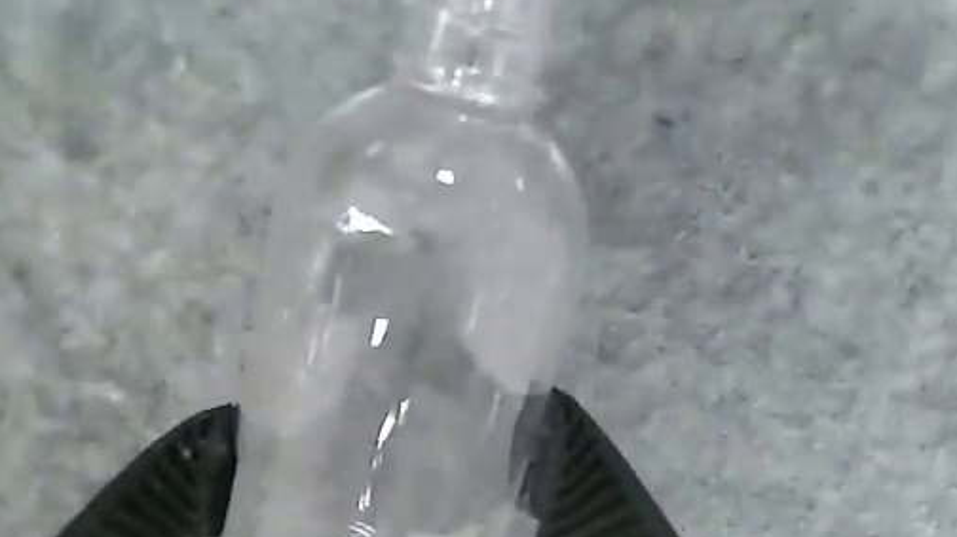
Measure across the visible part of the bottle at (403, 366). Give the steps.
Real span ≈ 4.6 cm
Endpoints: (252, 337), (536, 392)
Span in the image = sqrt((536 - 252)^2 + (392 - 337)^2) = 289 px
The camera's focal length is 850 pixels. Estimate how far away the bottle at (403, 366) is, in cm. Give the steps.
Depth = focal length * real span / span in the image = 850 * 4.6 / 289 = 13.5 cm
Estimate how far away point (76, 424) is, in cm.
13.8
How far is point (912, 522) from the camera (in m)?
0.164
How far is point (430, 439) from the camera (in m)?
0.138
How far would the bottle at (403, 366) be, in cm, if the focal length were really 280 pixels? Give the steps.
Depth = focal length * real span / span in the image = 280 * 4.6 / 289 = 4.5 cm
